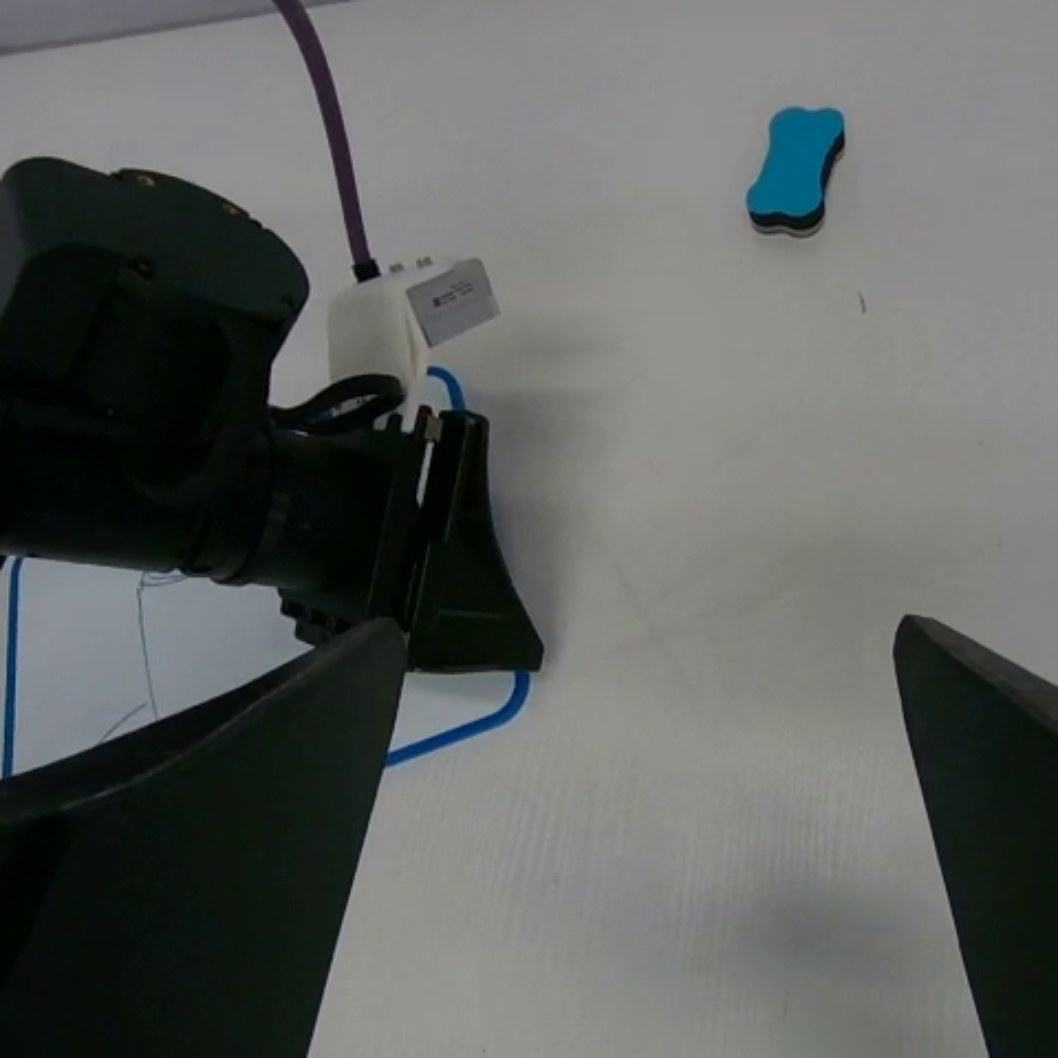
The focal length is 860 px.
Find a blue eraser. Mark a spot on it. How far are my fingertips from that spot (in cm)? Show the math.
Where the fingertips would meet: at (644, 642), depth ≈ 14.9 cm
Blue eraser: at (805, 137), depth ≈ 45.9 cm
Forward = object depth - fingertip depth = 45.9 - 14.9 = 31.0 cm
Right of the fingertips ≈ 8.3 cm
Down from the fingertips ≈ -23.4 cm
Distance = √(forward² + right² + down²) = √(31.0² + 8.3² + (-23.4)²) = 39.7 cm
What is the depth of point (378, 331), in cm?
32.8
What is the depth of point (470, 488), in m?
0.33
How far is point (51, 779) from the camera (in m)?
0.08
